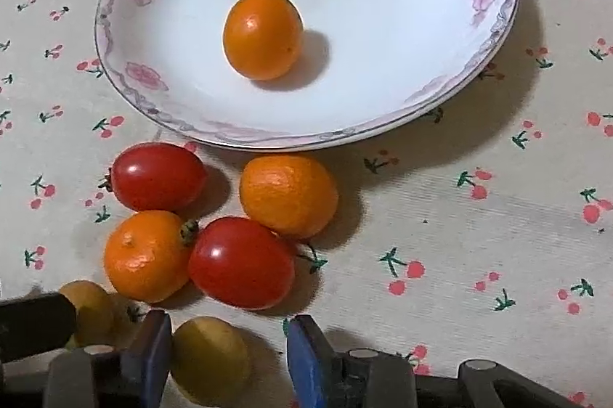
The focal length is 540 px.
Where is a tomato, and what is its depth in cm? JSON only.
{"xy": [240, 265], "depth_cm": 17.4}
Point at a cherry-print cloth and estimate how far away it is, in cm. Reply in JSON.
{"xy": [591, 222], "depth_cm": 16.4}
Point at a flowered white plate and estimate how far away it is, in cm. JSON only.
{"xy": [405, 16], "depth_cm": 21.9}
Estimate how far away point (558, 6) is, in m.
0.20
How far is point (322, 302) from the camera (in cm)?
18.5
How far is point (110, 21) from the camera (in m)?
0.23
